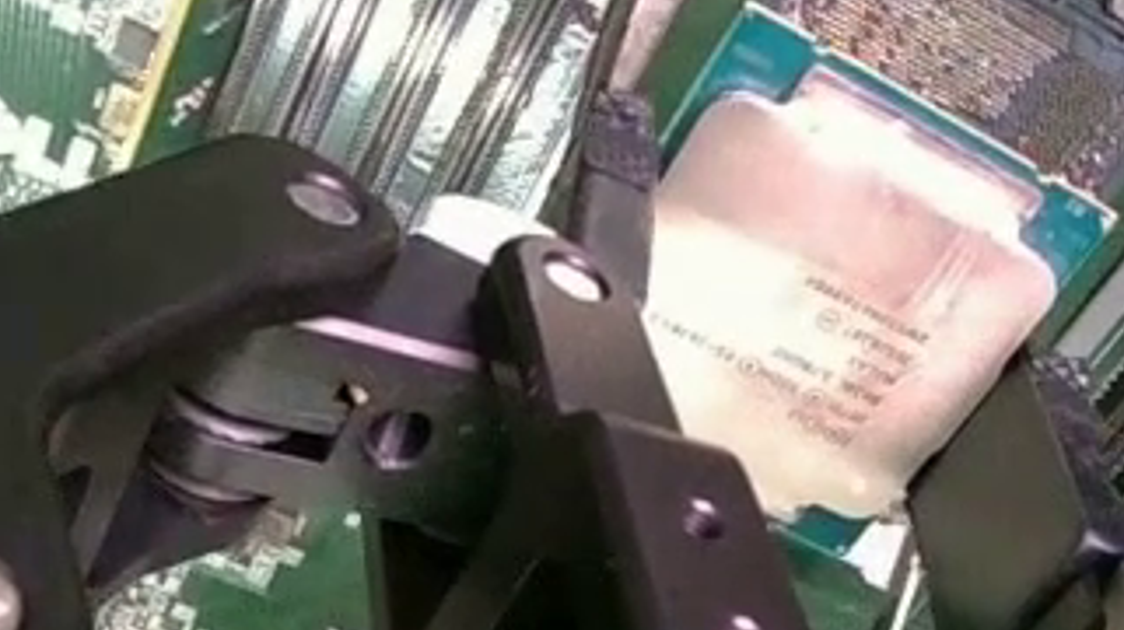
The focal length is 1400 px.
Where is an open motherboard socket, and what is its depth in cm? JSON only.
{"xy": [996, 15], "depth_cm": 16.1}
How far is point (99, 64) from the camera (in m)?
0.168
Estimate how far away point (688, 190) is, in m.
0.139
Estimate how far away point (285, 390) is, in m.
0.099
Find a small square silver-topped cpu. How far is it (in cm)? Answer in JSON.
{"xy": [831, 295], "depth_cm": 14.4}
